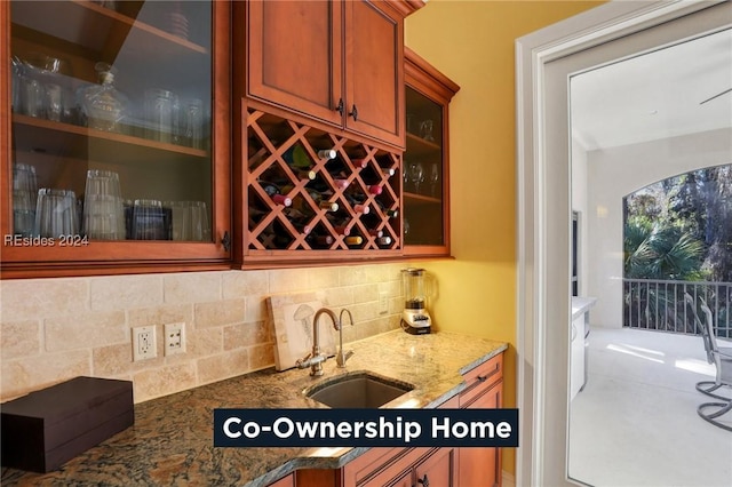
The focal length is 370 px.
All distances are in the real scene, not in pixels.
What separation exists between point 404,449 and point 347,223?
788 mm

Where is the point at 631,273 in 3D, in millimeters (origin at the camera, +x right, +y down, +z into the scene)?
(1238, 141, 1699)

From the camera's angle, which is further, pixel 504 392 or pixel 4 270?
pixel 504 392

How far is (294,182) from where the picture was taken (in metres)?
1.20

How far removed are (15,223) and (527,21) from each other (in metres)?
2.16

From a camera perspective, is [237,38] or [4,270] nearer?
[4,270]

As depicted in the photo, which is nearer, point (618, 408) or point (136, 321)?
point (136, 321)

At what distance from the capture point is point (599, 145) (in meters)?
1.75

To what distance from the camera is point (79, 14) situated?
2.87 feet

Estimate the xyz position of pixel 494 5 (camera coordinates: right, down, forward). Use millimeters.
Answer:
(680, -1261, 1931)

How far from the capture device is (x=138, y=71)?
98 centimetres

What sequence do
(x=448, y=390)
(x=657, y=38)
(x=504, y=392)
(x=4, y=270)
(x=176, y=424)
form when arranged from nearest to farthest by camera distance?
(x=4, y=270) < (x=176, y=424) < (x=448, y=390) < (x=657, y=38) < (x=504, y=392)

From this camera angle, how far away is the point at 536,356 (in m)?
1.81

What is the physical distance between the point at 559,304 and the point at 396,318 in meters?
0.85

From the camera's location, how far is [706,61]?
1.49m

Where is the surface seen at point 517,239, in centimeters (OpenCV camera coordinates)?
(77, -2, 185)

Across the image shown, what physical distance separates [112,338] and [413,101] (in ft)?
5.44

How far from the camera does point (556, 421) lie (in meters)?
1.81

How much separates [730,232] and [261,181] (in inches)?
71.9

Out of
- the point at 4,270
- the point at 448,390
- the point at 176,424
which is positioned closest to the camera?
the point at 4,270

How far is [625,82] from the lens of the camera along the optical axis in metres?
1.67

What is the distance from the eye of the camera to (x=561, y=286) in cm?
179

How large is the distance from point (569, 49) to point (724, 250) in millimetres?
1099
